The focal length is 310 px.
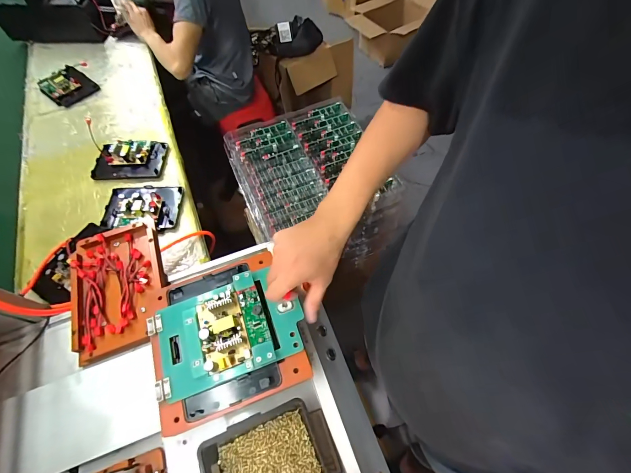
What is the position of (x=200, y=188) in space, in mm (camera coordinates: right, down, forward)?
(-524, -221, 1420)

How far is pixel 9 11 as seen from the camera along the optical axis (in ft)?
3.435

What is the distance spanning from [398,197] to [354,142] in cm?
19.9

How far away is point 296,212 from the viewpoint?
0.779m

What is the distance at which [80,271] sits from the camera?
531mm

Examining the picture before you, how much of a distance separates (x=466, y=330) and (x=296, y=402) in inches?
10.22

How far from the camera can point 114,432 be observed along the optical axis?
0.423m

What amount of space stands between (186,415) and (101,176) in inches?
28.26

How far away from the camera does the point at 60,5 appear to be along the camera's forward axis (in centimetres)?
105.6

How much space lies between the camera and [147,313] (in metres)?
0.514

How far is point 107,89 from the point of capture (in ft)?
3.356

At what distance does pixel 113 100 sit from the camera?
39.40 inches

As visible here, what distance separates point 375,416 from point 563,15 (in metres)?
1.321

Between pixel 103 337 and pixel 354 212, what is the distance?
43.9cm

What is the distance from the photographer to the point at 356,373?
127.9 cm

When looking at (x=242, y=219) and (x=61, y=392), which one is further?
(x=242, y=219)

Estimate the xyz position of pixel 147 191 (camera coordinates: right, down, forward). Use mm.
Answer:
(-429, -115, 795)

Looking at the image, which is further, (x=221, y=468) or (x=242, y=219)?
(x=242, y=219)

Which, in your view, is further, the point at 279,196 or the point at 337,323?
the point at 337,323

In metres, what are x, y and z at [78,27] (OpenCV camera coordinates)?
(-0.828, -0.732, 1.087)

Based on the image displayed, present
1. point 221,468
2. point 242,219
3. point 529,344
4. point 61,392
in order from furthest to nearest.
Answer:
point 242,219 > point 61,392 > point 221,468 > point 529,344

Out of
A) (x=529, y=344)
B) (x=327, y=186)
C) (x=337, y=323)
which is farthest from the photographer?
(x=337, y=323)

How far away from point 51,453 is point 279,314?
0.348 meters
